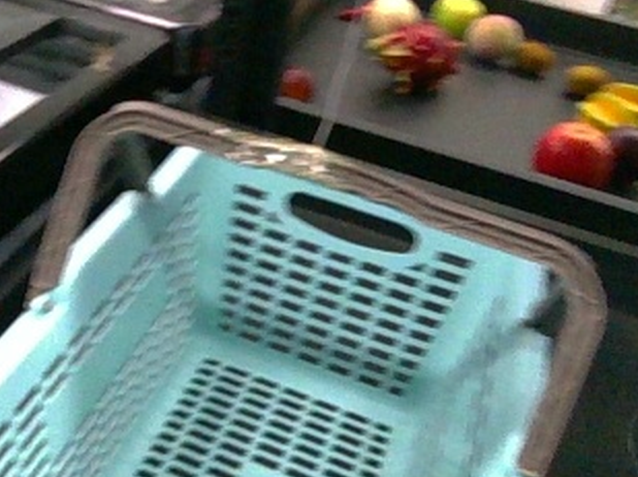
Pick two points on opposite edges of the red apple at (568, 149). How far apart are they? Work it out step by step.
Actual size ≈ 9.7 cm
Edges: (539, 141), (614, 163)
Apparent size = √((614 - 539)² + (163 - 141)²) = 78 px
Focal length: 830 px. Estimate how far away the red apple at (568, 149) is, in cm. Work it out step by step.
Distance = focal length × actual size / apparent size = 830 × 9.7 / 78 = 103.2 cm
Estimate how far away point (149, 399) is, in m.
0.68
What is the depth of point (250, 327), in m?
0.72
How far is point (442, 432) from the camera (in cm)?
58.6
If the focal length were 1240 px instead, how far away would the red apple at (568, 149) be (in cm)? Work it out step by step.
Distance = focal length × actual size / apparent size = 1240 × 9.7 / 78 = 154.2 cm
